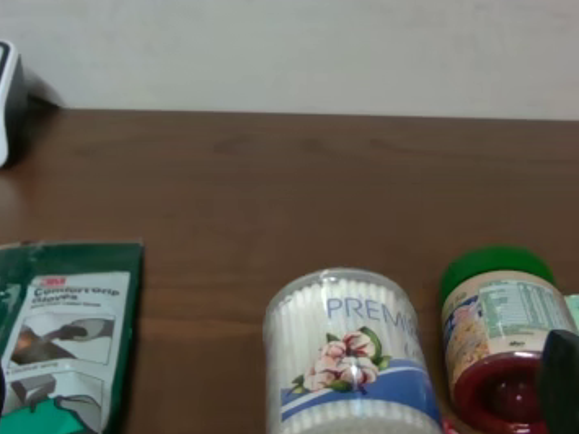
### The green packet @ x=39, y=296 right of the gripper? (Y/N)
N.

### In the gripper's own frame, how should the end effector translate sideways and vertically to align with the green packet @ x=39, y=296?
It's 5.4 inches left and 4.8 inches down.

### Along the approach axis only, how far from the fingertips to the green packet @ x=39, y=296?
Close to 7.6 inches.

